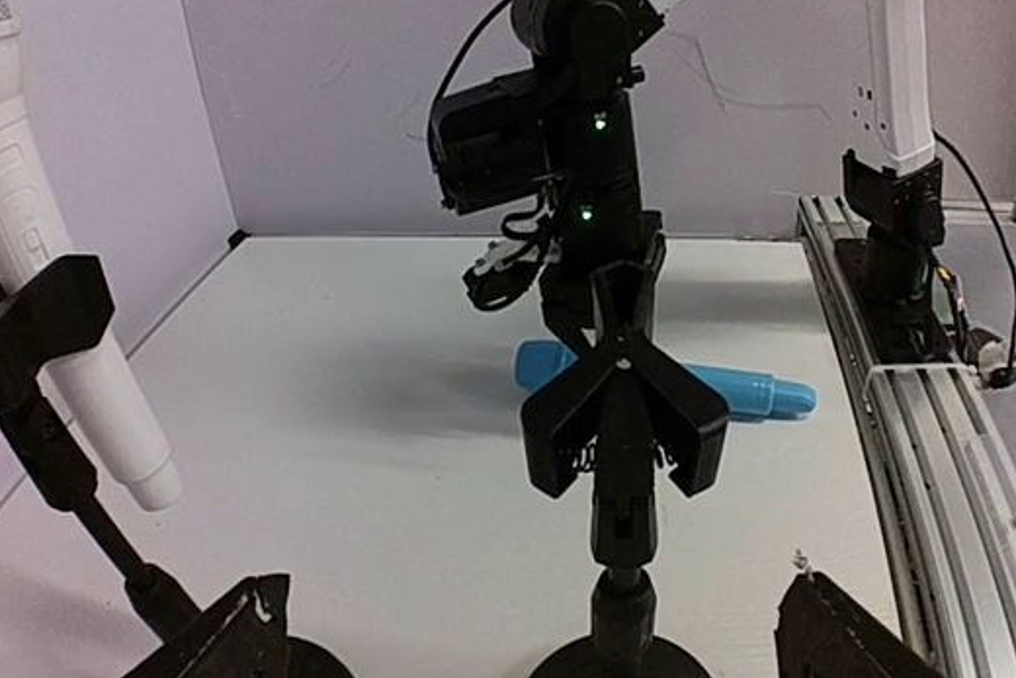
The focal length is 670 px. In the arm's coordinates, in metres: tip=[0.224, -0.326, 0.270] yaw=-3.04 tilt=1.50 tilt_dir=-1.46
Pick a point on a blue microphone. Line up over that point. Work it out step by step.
Blue microphone: pixel (755, 395)
Going straight down, the gripper lands: below the picture
Error right in the picture ≈ 0.142 m
Error up in the picture ≈ 0.314 m
Picture right, in the arm's axes = (cos(yaw), sin(yaw)) = (cos(-3.04), sin(-3.04)) = (-0.995, -0.101)
Picture up, in the arm's axes = (-sin(yaw), cos(yaw)) = (0.101, -0.995)
Move = error right * picture right + error up * picture up = 0.142 * (-0.995, -0.101) + 0.314 * (0.101, -0.995) = (-0.110, -0.327) m
New position = tip + move = (0.224, -0.326) + (-0.110, -0.327) = (0.114, -0.653) m
Distance to move = sqrt((-0.110)^2 + (-0.327)^2) = 0.345 m
Lined up already (within 0.02 m)? 0.345 >= 0.02, so no
